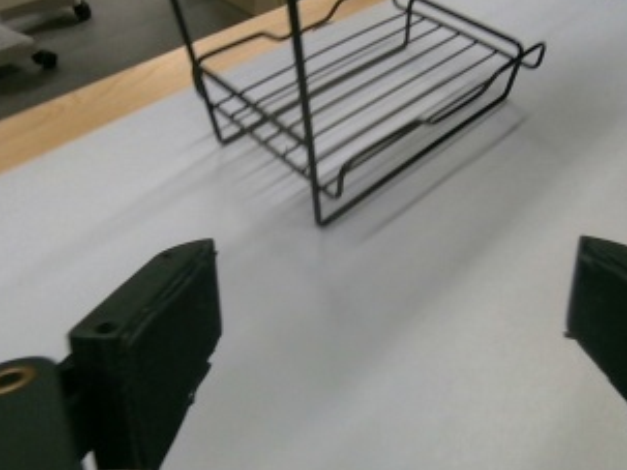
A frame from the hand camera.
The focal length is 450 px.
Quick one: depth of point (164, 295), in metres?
0.076 metres.
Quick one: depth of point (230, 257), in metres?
0.264 metres.
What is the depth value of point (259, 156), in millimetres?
316 millimetres.
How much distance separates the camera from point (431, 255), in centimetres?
25.4 centimetres.
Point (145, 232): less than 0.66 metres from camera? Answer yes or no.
Yes.
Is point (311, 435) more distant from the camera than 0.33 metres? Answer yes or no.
No.
